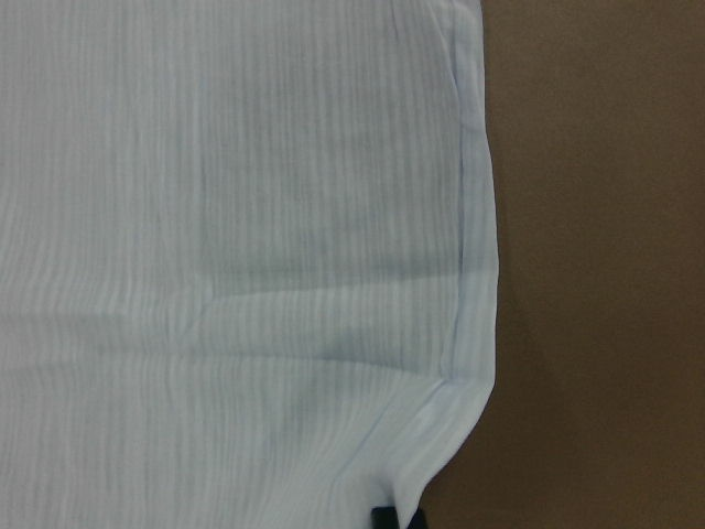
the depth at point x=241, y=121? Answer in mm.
234

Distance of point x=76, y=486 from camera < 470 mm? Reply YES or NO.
YES

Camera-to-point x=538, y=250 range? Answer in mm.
213

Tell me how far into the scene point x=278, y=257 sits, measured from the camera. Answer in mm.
226

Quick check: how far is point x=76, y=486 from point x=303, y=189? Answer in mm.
168

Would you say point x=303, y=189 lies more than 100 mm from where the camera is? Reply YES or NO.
YES

